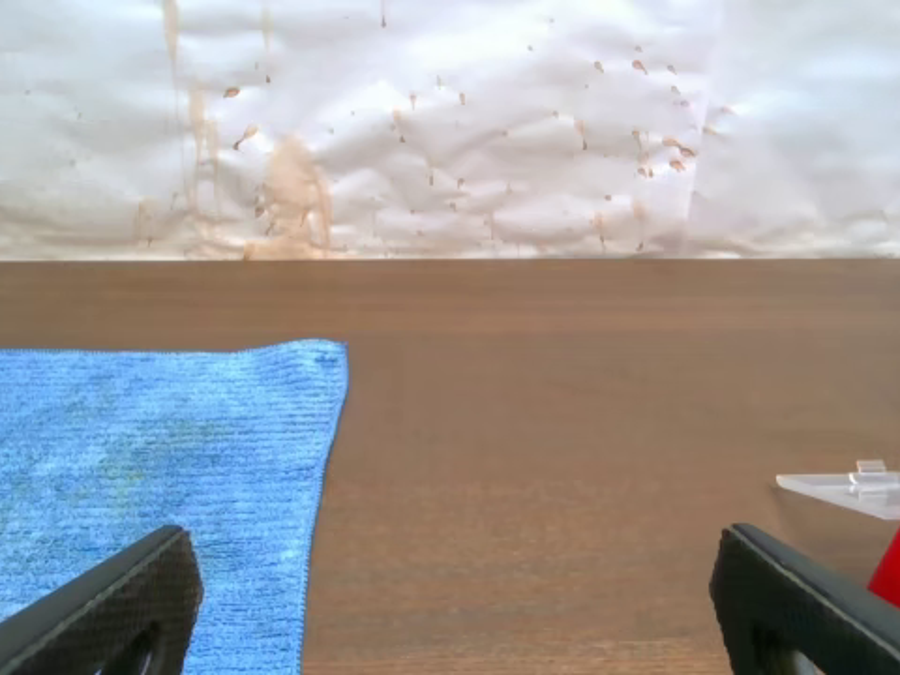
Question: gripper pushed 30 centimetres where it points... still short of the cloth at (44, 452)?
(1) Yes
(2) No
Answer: 2

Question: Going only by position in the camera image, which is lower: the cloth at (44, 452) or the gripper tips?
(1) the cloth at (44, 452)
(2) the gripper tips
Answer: 2

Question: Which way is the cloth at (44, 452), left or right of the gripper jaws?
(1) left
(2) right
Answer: 1

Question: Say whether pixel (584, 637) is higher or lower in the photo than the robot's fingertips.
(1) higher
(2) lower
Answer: 2

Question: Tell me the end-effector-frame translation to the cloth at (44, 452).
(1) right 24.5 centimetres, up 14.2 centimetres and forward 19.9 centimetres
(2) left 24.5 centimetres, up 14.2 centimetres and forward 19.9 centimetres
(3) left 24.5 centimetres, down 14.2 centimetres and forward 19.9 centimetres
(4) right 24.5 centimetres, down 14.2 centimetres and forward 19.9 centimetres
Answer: 3

